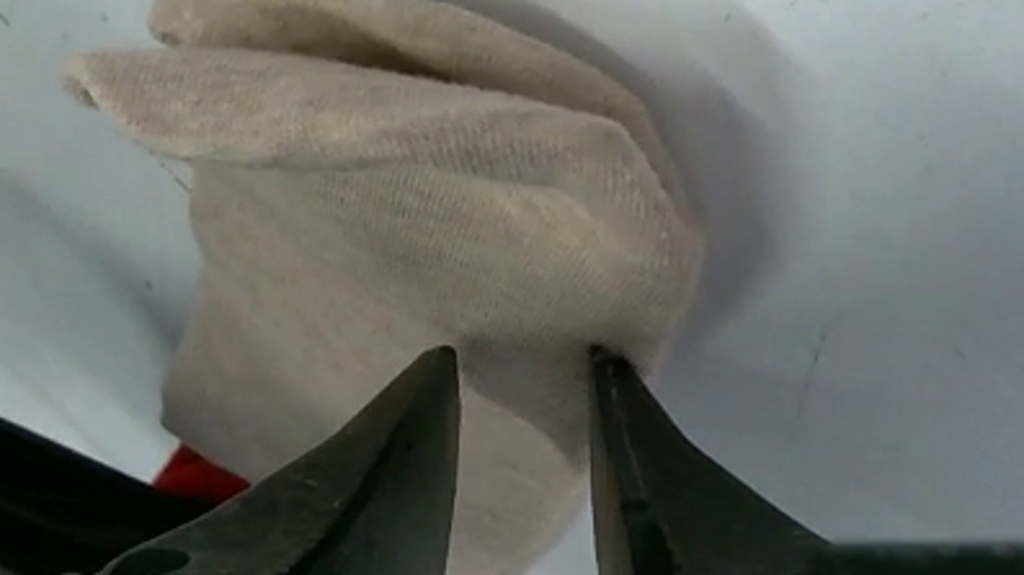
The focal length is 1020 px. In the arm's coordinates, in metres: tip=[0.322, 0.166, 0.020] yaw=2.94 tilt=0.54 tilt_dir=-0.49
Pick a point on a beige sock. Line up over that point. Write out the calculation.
Beige sock: at (419, 179)
Going straight down, the gripper lands at: (526, 363)
Error right in the image: about -0.013 m
Error up in the image: about 0.032 m
Image right, in the arm's axes = (cos(yaw), sin(yaw)) = (cos(2.94), sin(2.94)) = (-0.980, 0.200)
Image up, in the arm's axes = (-sin(yaw), cos(yaw)) = (-0.200, -0.980)
Move = error right * image right + error up * image up = -0.013 * (-0.980, 0.200) + 0.032 * (-0.200, -0.980) = (0.006, -0.034) m
Goal = tip + move = (0.322, 0.166) + (0.006, -0.034) = (0.328, 0.132) m
Length of the move = sqrt(0.006^2 + (-0.034)^2) = 0.035 m
Lined up before moving (within 0.02 m)? 0.035 >= 0.02, so no
